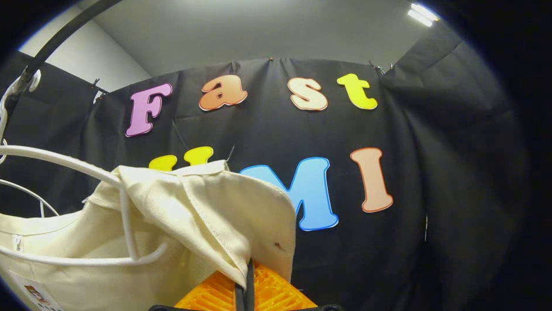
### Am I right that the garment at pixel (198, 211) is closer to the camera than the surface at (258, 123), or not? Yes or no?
Yes.

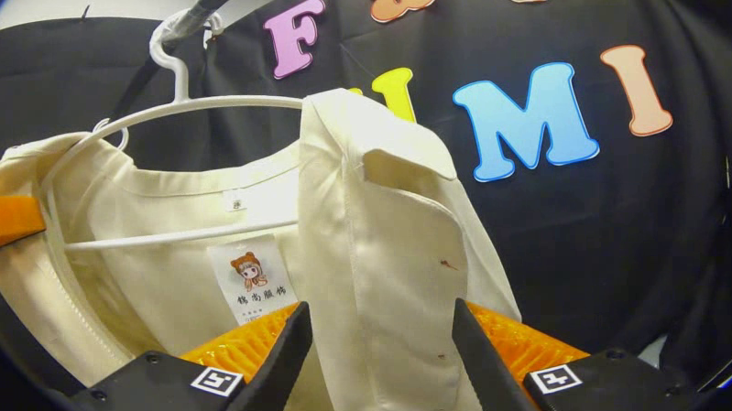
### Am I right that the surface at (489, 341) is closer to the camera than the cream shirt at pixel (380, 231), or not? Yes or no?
Yes.

